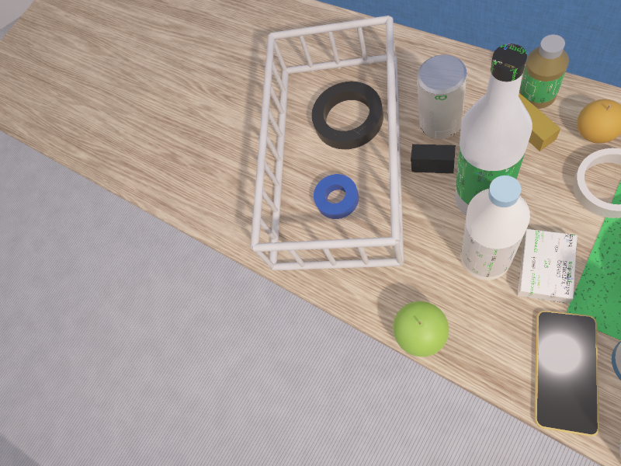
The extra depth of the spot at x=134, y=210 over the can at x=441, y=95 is 1264 millimetres.
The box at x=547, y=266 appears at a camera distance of 653 millimetres.
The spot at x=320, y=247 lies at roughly 659 millimetres from the camera.
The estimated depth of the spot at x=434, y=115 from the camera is 726 millimetres.
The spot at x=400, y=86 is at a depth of 837 millimetres.
